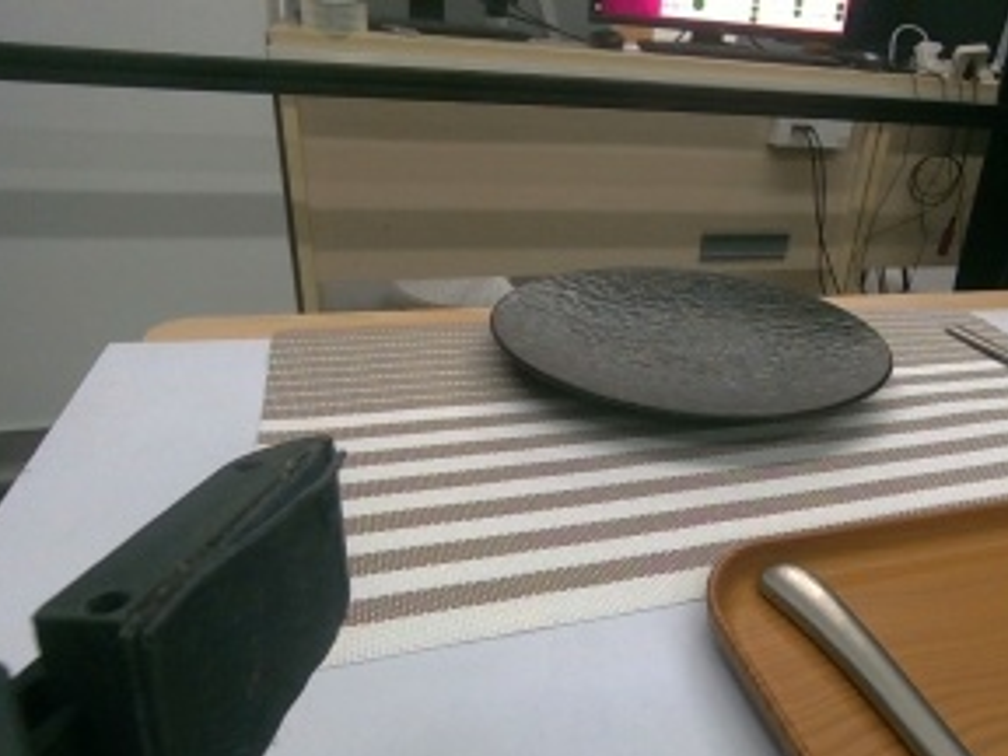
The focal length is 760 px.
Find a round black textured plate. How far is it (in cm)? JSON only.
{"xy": [677, 341], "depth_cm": 42.2}
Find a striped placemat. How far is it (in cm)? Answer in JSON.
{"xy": [551, 509], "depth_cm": 28.0}
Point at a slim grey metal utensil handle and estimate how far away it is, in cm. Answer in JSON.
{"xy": [796, 589], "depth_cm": 23.6}
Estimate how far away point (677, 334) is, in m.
0.428
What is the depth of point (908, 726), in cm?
19.1
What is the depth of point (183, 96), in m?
1.161
